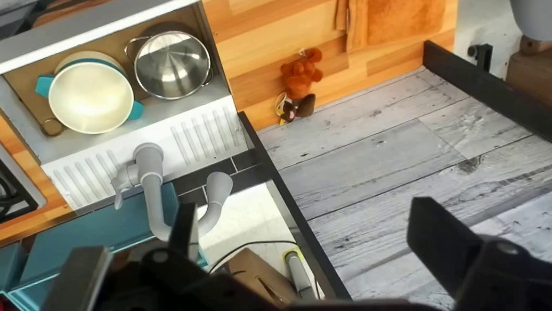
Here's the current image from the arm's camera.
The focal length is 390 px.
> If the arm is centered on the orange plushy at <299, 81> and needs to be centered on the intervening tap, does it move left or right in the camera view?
Left.
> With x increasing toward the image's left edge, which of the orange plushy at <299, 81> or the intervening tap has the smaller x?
The orange plushy.
